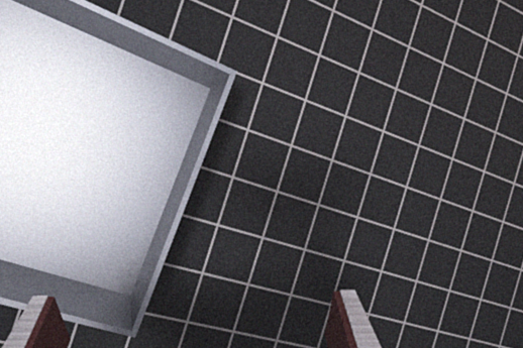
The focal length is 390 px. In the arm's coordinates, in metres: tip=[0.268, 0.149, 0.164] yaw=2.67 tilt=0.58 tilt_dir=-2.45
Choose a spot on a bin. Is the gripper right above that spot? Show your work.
Bin: at (44, 138)
Where the gripper would land: (166, 244)
Gap right in the image ≈ -0.068 m
Gap up in the image ≈ 0.062 m
Image right, in the arm's axes = (cos(yaw), sin(yaw)) = (cos(2.67), sin(2.67)) = (-0.891, 0.454)
Image up, in the arm's axes = (-sin(yaw), cos(yaw)) = (-0.454, -0.891)
Move = gap right × image right + gap up × image up = -0.068 × (-0.891, 0.454) + 0.062 × (-0.454, -0.891) = (0.032, -0.086) m
New position = tip + move = (0.268, 0.149) + (0.032, -0.086) = (0.300, 0.063) m
Length of the move = √(0.032² + (-0.086)²) = 0.092 m
Lined up (within 0.02 m)? 0.092 ≥ 0.02, so no
